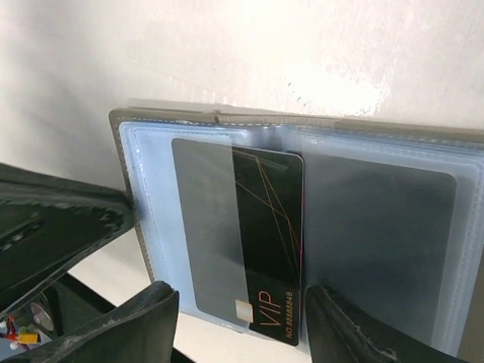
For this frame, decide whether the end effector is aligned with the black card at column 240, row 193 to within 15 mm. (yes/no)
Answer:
no
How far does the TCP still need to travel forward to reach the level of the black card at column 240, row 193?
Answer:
0.024 m
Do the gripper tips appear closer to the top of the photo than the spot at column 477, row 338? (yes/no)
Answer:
yes
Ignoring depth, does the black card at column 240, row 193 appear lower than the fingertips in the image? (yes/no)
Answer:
no
